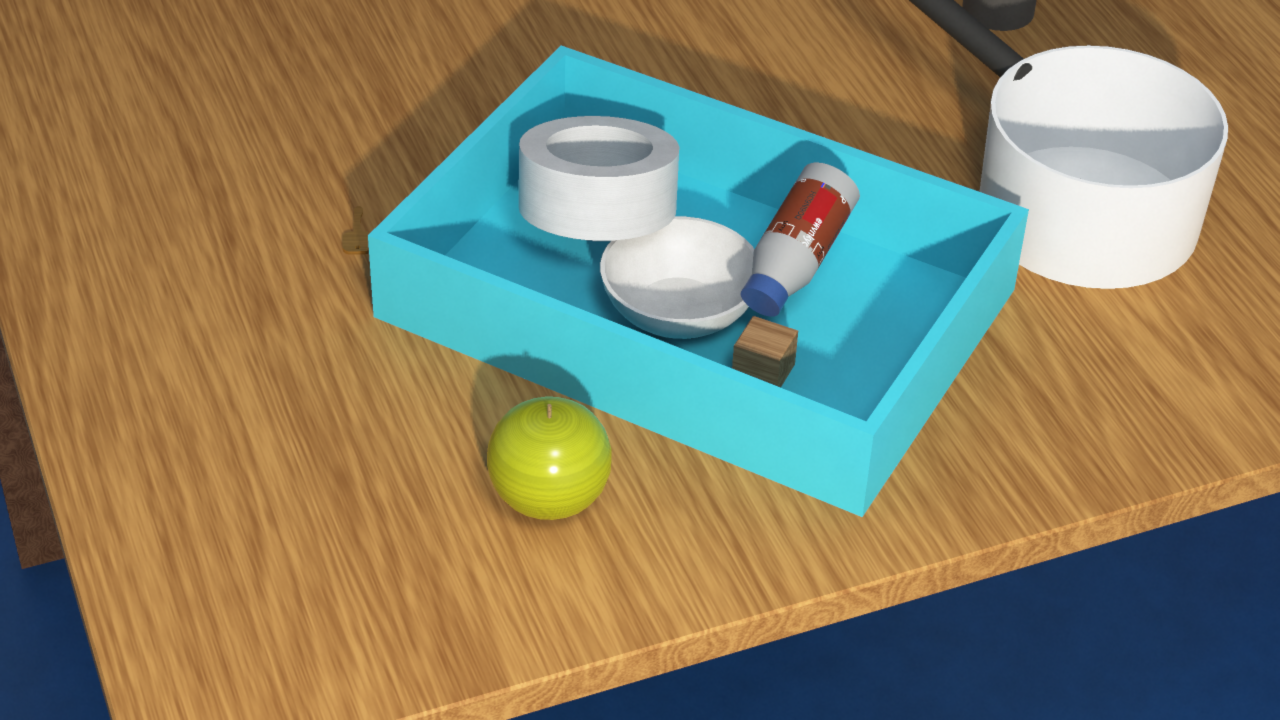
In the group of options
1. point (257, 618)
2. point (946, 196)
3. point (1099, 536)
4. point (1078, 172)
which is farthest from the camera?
point (1078, 172)

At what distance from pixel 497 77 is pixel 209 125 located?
0.230 metres

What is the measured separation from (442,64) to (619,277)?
0.314m

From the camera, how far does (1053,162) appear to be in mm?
1763

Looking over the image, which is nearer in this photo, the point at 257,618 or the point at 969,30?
the point at 257,618

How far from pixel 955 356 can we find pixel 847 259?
5.67 inches

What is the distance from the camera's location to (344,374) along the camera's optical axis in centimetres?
157.6

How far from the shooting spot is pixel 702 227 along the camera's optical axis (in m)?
1.642

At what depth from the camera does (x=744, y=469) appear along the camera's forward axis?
4.986 feet

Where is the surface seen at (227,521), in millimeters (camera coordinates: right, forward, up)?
(-265, 1474, -104)

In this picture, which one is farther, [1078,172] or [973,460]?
[1078,172]

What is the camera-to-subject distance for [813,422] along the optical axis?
1.460 meters

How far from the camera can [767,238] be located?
5.155 feet

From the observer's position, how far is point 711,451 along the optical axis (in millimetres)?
1526

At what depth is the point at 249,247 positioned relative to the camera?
167.1 centimetres

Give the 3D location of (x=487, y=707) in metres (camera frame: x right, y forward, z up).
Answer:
(-0.092, 1.383, -0.209)

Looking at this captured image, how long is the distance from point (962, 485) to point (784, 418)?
0.135 meters
